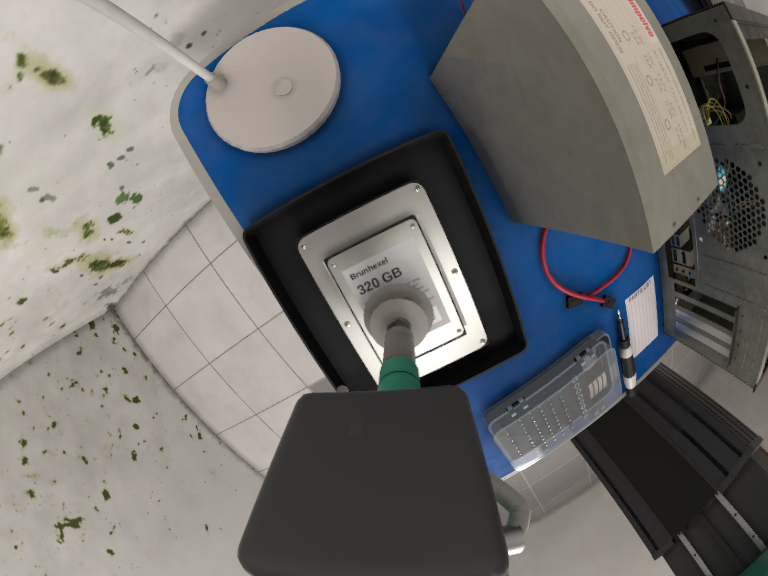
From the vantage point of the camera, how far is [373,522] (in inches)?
1.05

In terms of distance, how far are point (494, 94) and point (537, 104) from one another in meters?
0.037

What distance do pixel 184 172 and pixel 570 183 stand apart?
738mm

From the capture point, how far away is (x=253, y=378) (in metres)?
1.049

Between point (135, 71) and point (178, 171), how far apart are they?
36.2cm

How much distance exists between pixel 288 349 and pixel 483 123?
3.269ft

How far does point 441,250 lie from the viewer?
21.3cm

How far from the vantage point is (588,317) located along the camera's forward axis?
0.885 ft

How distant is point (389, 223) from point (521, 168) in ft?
0.323

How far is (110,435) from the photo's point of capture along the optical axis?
63.7 cm

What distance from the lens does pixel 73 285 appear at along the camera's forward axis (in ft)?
1.587

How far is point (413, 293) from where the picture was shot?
0.182 meters

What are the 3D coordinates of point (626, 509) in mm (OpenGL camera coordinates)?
(492, -449, -340)

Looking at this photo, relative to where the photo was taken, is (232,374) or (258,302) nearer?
(258,302)

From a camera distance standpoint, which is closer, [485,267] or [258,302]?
[485,267]

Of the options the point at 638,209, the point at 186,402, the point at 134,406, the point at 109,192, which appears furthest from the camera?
the point at 186,402

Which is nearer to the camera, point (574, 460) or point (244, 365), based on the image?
point (244, 365)

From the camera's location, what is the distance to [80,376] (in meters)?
0.634

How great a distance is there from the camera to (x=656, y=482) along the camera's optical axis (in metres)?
0.304

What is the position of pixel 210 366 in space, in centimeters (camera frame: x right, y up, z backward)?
(-69.3, -31.3, -102.7)

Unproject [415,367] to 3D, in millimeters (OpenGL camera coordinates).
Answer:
(14, -35, -127)

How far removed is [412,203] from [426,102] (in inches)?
3.58

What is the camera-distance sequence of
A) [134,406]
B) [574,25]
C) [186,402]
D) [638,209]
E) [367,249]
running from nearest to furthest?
1. [574,25]
2. [638,209]
3. [367,249]
4. [134,406]
5. [186,402]
